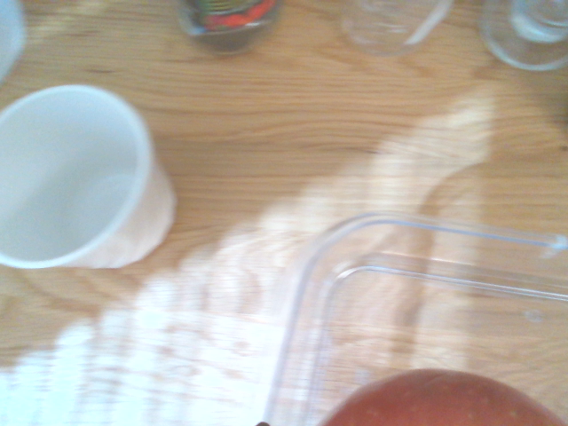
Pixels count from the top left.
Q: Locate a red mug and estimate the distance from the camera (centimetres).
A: Not in this picture
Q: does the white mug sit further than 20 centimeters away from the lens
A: Yes
